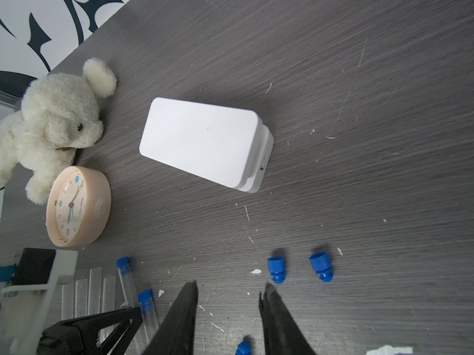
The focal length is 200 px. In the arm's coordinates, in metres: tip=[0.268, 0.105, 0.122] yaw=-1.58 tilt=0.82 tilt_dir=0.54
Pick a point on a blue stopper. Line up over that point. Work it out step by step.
Blue stopper: at (321, 263)
Going straight down, the gripper lands at: (295, 257)
Gap right in the image ≈ 0.025 m
Gap up in the image ≈ -0.001 m
Image right, in the arm's axes = (cos(yaw), sin(yaw)) = (cos(-1.58), sin(-1.58)) = (-0.009, -1.000)
Image up, in the arm's axes = (-sin(yaw), cos(yaw)) = (1.000, -0.009)
Move = gap right × image right + gap up × image up = 0.025 × (-0.009, -1.000) + (-0.001) × (1.000, -0.009) = (-0.001, -0.025) m
Target = tip + move = (0.268, 0.105) + (-0.001, -0.025) = (0.267, 0.080) m
Distance to move = √((-0.001)² + (-0.025)²) = 0.025 m
Lined up before the move (within 0.02 m)? 0.025 ≥ 0.02, so no
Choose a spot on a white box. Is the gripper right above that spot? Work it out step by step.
White box: at (214, 142)
Going straight down, the gripper lands at: (295, 257)
Gap right in the image ≈ -0.055 m
Gap up in the image ≈ 0.100 m
Image right, in the arm's axes = (cos(yaw), sin(yaw)) = (cos(-1.58), sin(-1.58)) = (-0.009, -1.000)
Image up, in the arm's axes = (-sin(yaw), cos(yaw)) = (1.000, -0.009)
Move = gap right × image right + gap up × image up = -0.055 × (-0.009, -1.000) + 0.100 × (1.000, -0.009) = (0.100, 0.054) m
Target = tip + move = (0.268, 0.105) + (0.100, 0.054) = (0.368, 0.159) m
Distance to move = √(0.100² + 0.054²) = 0.114 m
Lined up (within 0.02 m)? 0.114 ≥ 0.02, so no
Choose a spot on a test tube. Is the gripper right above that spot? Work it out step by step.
Test tube: at (145, 296)
Going straight down, the gripper lands at: (295, 257)
Gap right in the image ≈ -0.190 m
Gap up in the image ≈ -0.057 m
Image right, in the arm's axes = (cos(yaw), sin(yaw)) = (cos(-1.58), sin(-1.58)) = (-0.009, -1.000)
Image up, in the arm's axes = (-sin(yaw), cos(yaw)) = (1.000, -0.009)
Move = gap right × image right + gap up × image up = -0.190 × (-0.009, -1.000) + (-0.057) × (1.000, -0.009) = (-0.055, 0.191) m
Target = tip + move = (0.268, 0.105) + (-0.055, 0.191) = (0.213, 0.296) m
Distance to move = √((-0.055)² + 0.191²) = 0.199 m
Lined up (within 0.02 m)? 0.199 ≥ 0.02, so no
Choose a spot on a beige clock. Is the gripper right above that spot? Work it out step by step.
Beige clock: at (78, 209)
Going straight down, the gripper lands at: (295, 257)
Gap right in the image ≈ -0.316 m
Gap up in the image ≈ 0.050 m
Image right, in the arm's axes = (cos(yaw), sin(yaw)) = (cos(-1.58), sin(-1.58)) = (-0.009, -1.000)
Image up, in the arm's axes = (-sin(yaw), cos(yaw)) = (1.000, -0.009)
Move = gap right × image right + gap up × image up = -0.316 × (-0.009, -1.000) + 0.050 × (1.000, -0.009) = (0.053, 0.316) m
Target = tip + move = (0.268, 0.105) + (0.053, 0.316) = (0.321, 0.421) m
Distance to move = √(0.053² + 0.316²) = 0.320 m
Lined up (within 0.02 m)? 0.320 ≥ 0.02, so no
